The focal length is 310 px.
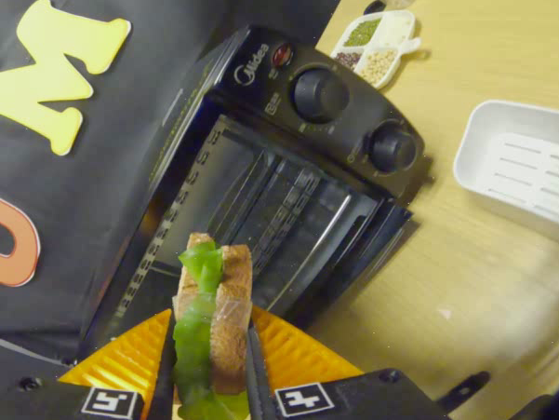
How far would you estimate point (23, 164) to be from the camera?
503 mm

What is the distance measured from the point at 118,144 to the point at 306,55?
1.832 feet

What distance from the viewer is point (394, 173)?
22.4 centimetres

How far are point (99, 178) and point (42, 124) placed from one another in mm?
207

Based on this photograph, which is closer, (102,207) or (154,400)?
(154,400)

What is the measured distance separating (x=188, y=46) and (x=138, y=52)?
0.355ft

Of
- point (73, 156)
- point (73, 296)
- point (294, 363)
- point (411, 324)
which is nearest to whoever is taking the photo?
point (294, 363)

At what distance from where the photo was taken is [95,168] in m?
0.575

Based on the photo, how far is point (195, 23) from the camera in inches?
19.38

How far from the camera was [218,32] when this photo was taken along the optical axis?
1.690 feet

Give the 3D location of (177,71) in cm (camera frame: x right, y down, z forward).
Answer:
(-19.7, -32.8, 53.3)

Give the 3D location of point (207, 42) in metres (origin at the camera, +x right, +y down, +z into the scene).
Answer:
(-0.127, -0.395, 0.520)

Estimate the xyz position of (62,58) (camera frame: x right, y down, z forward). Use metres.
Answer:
(-0.440, -0.375, 0.434)

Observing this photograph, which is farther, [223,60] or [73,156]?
[73,156]

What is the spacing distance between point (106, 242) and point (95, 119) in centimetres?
34.4

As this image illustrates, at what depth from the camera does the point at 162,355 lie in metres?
0.093

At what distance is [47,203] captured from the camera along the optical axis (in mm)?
555

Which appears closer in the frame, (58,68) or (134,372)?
(134,372)

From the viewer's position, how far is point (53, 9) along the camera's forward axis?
36.3 cm

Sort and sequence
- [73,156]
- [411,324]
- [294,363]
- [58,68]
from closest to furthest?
[294,363]
[411,324]
[58,68]
[73,156]

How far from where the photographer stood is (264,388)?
0.078 metres

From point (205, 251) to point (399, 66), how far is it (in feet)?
1.160

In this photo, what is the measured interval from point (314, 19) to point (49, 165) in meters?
0.743
